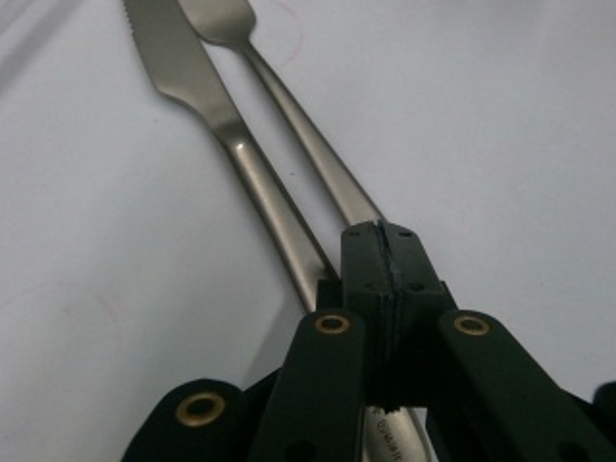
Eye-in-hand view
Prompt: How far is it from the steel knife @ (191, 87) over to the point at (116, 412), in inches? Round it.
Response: approx 4 in

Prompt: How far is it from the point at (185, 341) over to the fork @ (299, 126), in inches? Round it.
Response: approx 3 in

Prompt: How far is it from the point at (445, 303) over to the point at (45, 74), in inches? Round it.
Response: approx 6 in

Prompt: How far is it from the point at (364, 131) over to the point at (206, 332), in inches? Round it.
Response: approx 3 in

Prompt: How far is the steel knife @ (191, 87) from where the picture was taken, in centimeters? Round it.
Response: 14 cm, roughly.

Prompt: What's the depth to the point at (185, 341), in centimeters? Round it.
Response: Somewhere near 11 cm.

